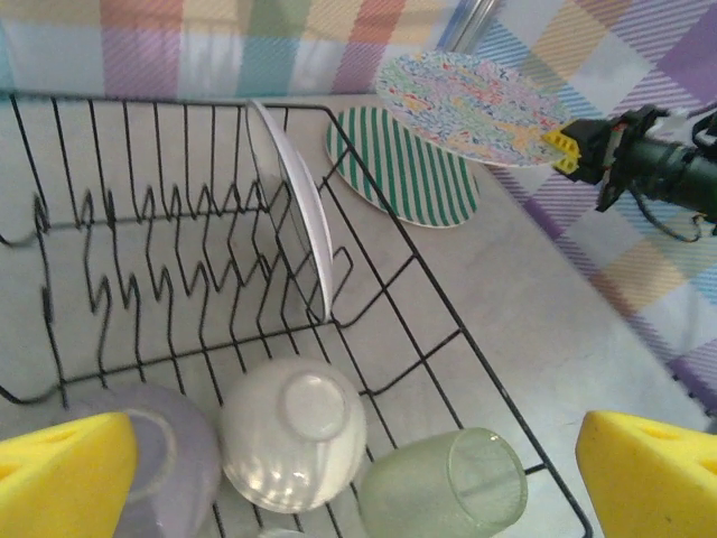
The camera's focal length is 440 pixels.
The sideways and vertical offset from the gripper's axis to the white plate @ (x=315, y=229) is 2.6 centimetres to the left and 3.6 centimetres down.
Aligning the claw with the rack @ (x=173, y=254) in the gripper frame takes 17.5 centimetres to the left and 10.2 centimetres down.
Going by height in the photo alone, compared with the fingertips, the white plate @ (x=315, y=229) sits higher.
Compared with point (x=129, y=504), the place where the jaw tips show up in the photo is higher.
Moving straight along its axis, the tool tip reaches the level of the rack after 32.5 centimetres.
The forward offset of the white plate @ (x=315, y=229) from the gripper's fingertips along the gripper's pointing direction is 21.9 centimetres.
